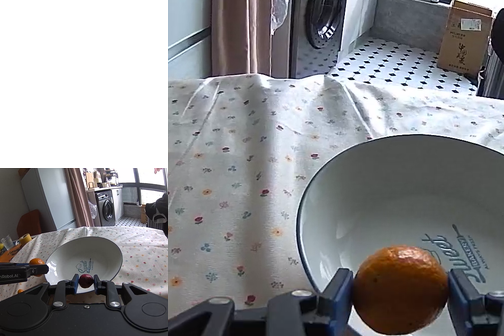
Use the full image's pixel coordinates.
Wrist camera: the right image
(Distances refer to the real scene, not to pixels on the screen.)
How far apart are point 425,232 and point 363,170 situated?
65 mm

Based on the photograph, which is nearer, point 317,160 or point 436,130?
point 317,160

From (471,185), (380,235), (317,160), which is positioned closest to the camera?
(380,235)

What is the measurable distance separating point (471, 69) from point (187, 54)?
1.864 metres

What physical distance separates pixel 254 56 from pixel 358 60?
1.233 meters

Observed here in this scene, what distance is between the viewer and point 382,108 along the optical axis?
41.5cm

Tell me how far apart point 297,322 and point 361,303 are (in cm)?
4.5

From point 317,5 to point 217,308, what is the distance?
1.760 meters

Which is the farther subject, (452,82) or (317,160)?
(452,82)

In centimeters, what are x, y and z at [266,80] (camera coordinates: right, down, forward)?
(-8.5, -10.3, 43.9)

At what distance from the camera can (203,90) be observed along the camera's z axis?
1.404 feet

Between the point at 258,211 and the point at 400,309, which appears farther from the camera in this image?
the point at 258,211

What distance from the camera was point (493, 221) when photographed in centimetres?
27.8

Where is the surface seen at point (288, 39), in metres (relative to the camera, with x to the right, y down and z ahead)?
(-0.221, -0.554, 1.578)

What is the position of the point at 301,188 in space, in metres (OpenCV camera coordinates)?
(-0.028, 0.016, 0.307)

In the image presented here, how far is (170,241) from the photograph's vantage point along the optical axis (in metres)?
0.252

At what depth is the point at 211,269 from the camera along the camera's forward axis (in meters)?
0.237

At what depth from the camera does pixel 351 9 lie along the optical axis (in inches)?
84.77

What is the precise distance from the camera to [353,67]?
88.76 inches

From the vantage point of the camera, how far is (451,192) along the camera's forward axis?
0.294 m

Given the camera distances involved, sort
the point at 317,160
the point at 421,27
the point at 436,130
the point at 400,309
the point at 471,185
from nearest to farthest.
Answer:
1. the point at 400,309
2. the point at 471,185
3. the point at 317,160
4. the point at 436,130
5. the point at 421,27

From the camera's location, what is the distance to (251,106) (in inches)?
15.62
